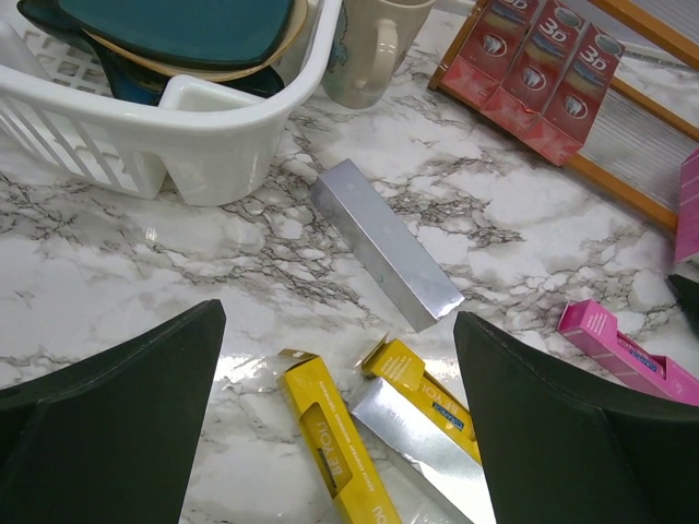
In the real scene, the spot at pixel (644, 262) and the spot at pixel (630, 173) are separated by 125 millimetres, point to point.
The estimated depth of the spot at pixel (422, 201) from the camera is 455 millimetres.
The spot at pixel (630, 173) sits 548 millimetres from the camera.
